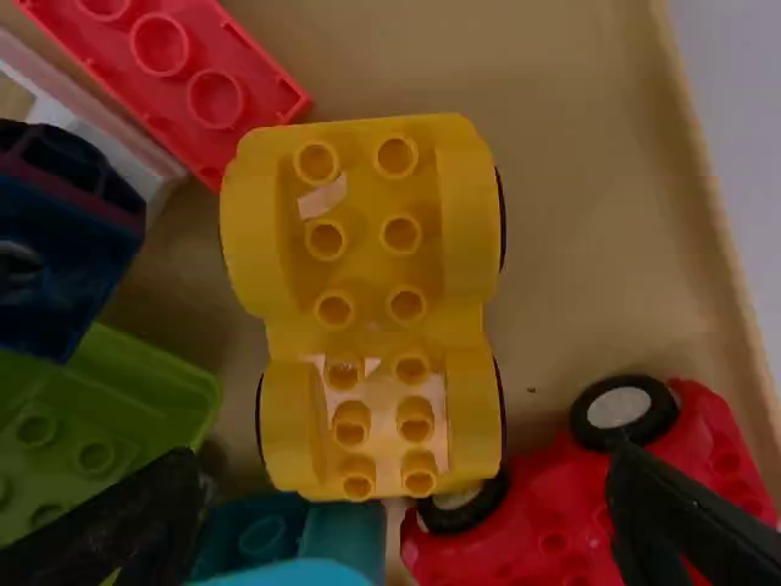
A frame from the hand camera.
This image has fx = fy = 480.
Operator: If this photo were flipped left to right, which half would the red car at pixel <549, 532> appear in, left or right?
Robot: Left.
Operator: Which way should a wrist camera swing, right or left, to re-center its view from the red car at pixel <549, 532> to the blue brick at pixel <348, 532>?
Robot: Left.
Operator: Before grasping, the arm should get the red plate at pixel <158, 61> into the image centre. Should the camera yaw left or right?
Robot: Left.
